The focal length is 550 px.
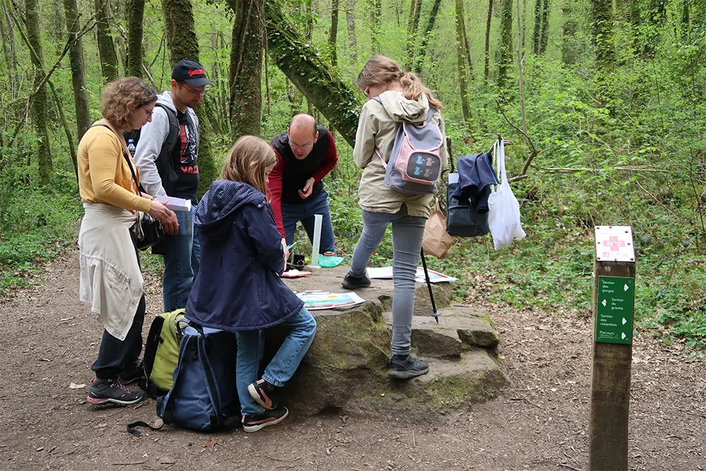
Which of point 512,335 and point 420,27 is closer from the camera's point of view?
point 512,335

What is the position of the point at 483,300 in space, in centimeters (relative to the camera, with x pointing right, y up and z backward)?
(156, -78, -657)

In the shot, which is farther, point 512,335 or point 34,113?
point 34,113

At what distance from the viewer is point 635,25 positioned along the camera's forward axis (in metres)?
12.7

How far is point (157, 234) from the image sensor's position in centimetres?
396

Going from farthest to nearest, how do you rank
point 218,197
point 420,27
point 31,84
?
point 420,27 → point 31,84 → point 218,197

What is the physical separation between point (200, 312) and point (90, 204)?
1057 millimetres

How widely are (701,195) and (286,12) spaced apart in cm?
743

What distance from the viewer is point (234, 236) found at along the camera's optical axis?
3314mm

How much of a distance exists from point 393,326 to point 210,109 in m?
16.4

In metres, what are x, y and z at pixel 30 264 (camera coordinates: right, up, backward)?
(-4.93, -0.44, -8.38)

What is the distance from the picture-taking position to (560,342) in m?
5.22

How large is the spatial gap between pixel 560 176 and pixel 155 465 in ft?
27.3

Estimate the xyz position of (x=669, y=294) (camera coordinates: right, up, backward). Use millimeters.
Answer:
(3395, -636, -5871)

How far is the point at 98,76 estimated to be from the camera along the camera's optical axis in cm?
2052

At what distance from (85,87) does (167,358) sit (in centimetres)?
1313

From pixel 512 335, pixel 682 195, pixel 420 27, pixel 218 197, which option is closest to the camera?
pixel 218 197

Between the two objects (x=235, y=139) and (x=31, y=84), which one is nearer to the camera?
(x=235, y=139)

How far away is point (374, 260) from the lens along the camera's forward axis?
25.2 feet

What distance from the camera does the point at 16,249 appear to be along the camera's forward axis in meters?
8.77

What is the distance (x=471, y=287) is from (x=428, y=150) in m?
3.92

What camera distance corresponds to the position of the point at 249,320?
3303mm

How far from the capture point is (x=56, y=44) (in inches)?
685
